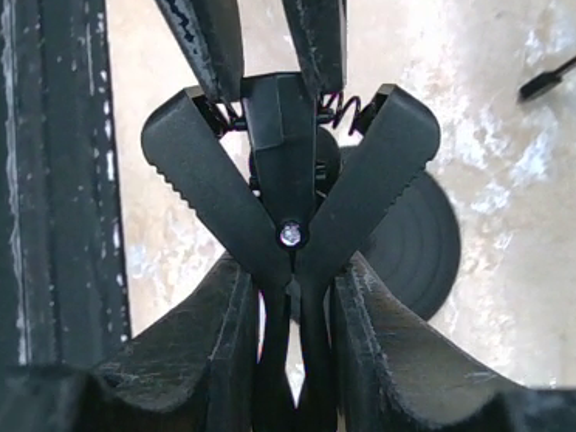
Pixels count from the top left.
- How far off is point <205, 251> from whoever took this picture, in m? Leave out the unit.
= 0.393
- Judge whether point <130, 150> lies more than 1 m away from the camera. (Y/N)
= N
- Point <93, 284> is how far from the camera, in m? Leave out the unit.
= 0.399
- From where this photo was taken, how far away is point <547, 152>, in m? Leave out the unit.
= 0.366
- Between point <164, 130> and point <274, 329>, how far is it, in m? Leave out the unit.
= 0.041
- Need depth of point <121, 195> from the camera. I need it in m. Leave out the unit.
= 0.406
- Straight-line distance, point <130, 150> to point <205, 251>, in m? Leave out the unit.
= 0.078
